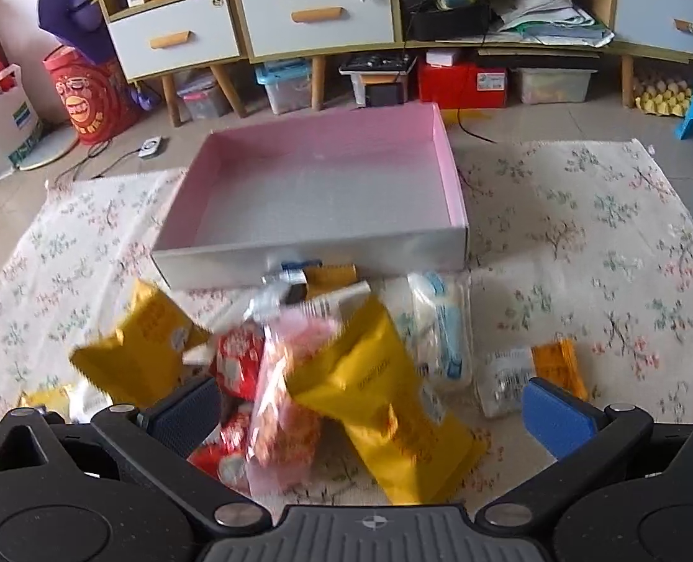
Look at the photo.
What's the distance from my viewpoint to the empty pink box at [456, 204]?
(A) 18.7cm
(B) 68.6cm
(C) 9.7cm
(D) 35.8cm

D

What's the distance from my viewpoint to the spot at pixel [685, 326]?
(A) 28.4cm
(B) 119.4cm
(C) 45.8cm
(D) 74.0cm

A

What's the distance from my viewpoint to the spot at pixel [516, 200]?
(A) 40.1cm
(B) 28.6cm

A

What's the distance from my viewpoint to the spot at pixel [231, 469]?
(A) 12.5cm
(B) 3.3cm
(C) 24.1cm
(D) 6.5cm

C

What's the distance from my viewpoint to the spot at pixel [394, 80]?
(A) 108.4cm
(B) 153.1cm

A

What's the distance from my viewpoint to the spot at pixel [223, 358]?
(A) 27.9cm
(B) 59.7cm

A

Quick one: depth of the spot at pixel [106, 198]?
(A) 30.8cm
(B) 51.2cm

B

